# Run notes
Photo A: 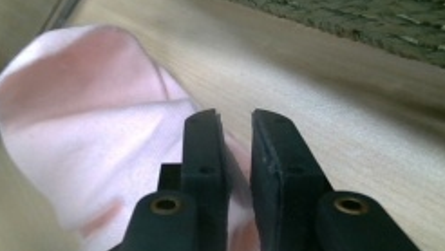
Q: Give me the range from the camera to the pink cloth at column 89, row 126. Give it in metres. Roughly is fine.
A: 0.15
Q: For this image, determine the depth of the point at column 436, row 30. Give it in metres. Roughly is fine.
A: 0.11
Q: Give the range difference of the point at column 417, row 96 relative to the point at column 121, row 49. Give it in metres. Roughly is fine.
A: -0.04
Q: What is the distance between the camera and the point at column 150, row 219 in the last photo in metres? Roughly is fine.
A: 0.06
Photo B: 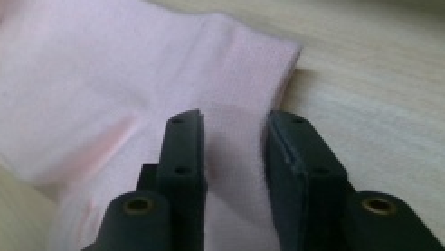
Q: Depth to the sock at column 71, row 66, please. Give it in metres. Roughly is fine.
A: 0.15
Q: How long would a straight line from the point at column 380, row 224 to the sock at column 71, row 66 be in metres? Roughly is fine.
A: 0.13
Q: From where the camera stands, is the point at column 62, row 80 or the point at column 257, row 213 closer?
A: point at column 257, row 213
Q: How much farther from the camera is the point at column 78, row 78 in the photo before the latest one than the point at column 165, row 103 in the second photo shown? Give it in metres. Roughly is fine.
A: 0.05
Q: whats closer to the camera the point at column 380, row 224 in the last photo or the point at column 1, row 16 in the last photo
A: point at column 380, row 224 in the last photo
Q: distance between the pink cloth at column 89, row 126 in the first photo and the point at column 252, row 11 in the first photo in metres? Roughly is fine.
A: 0.09
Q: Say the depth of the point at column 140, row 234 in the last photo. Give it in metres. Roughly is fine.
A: 0.06
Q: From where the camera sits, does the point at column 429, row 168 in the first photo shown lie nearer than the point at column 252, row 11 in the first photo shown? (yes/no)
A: Yes
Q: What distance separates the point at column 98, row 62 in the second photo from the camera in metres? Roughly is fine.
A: 0.15
